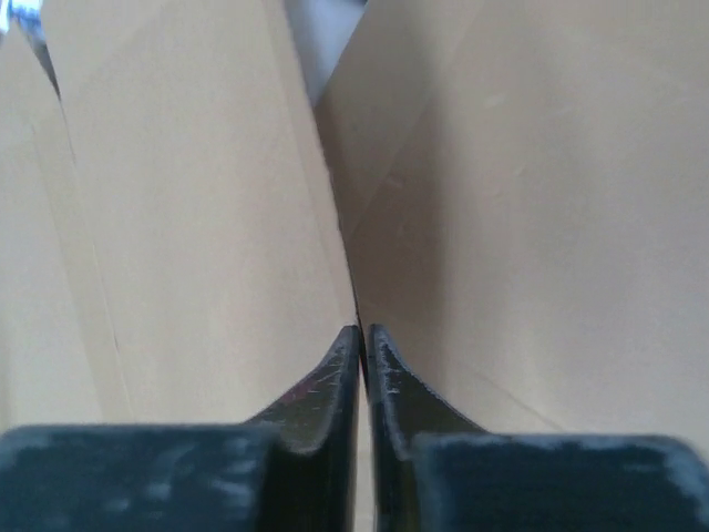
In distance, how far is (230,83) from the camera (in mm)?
290

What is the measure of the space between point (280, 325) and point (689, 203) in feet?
0.751

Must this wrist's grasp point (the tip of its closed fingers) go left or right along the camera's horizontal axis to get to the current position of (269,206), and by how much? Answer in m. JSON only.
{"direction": "left", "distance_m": 0.053}

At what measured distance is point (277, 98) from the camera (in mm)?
282

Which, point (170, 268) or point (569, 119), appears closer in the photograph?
point (569, 119)

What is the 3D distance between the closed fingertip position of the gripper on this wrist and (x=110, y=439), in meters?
0.117

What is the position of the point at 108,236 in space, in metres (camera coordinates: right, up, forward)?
(-0.170, 0.020, 0.338)

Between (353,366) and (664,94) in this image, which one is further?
(664,94)

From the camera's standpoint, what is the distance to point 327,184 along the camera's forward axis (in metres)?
0.283

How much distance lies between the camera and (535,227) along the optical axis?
252 mm

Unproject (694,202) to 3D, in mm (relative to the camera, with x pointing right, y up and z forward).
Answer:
(170, 32, 229)

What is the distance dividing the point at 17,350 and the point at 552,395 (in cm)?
39.0

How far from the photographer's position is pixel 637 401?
24.2cm

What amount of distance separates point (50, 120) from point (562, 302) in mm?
369

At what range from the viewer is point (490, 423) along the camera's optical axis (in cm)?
26.5

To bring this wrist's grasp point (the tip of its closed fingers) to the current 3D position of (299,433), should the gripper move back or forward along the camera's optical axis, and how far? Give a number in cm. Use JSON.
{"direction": "back", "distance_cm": 7.8}

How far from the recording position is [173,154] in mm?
308

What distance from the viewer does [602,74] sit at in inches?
9.38

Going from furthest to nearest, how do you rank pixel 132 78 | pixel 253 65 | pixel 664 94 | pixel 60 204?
pixel 60 204, pixel 132 78, pixel 253 65, pixel 664 94

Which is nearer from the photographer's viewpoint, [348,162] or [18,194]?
[348,162]

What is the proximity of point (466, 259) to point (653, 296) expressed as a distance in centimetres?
9.6

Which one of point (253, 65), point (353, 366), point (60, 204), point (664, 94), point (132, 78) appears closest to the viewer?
point (353, 366)

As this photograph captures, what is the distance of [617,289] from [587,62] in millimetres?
118

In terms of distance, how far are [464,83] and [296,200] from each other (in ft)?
0.376

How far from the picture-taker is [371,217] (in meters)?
0.281

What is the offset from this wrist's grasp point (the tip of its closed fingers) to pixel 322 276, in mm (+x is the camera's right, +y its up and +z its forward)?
(-21, 15, 130)

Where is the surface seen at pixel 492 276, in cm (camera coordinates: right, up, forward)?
(7.6, -0.6, 26.1)
